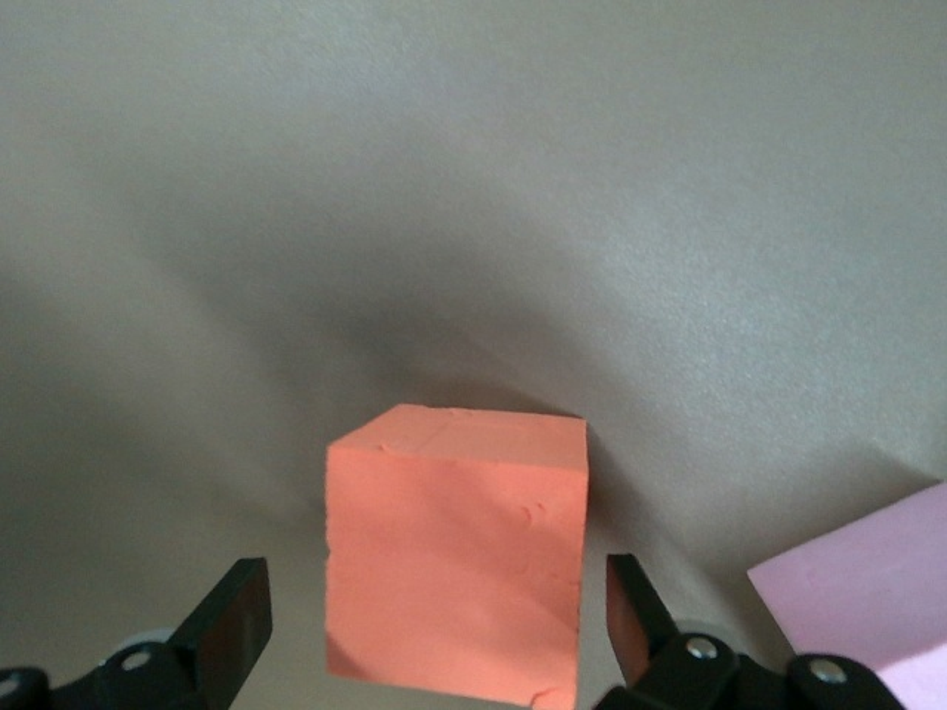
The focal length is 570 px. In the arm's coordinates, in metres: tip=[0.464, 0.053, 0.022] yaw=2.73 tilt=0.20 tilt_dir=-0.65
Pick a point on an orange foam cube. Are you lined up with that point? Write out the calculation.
Orange foam cube: pixel (455, 555)
Spot straight below the gripper: (439, 565)
Gap right in the image ≈ 0.014 m
Gap up in the image ≈ 0.019 m
Image right, in the arm's axes = (cos(yaw), sin(yaw)) = (cos(2.73), sin(2.73)) = (-0.916, 0.400)
Image up, in the arm's axes = (-sin(yaw), cos(yaw)) = (-0.400, -0.916)
Move = gap right × image right + gap up × image up = 0.014 × (-0.916, 0.400) + 0.019 × (-0.400, -0.916) = (-0.020, -0.012) m
Target = tip + move = (0.464, 0.053) + (-0.020, -0.012) = (0.444, 0.041) m
Length of the move = √((-0.020)² + (-0.012)²) = 0.023 m
Lined up (within 0.02 m)? 0.023 ≥ 0.02, so no
